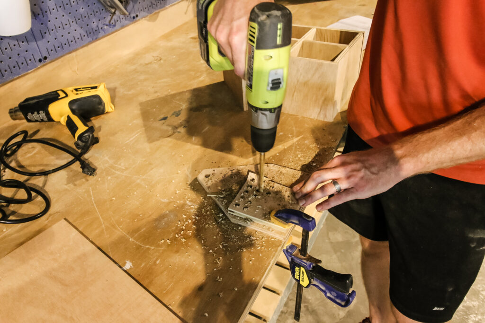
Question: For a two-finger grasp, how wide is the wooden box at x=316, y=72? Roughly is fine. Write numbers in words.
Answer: twenty-nine centimetres

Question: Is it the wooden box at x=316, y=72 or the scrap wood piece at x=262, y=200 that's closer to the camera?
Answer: the scrap wood piece

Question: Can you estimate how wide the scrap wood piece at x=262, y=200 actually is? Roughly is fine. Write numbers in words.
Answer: eleven centimetres

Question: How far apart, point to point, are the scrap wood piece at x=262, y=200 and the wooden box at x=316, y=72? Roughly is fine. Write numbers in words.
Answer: thirty-one centimetres

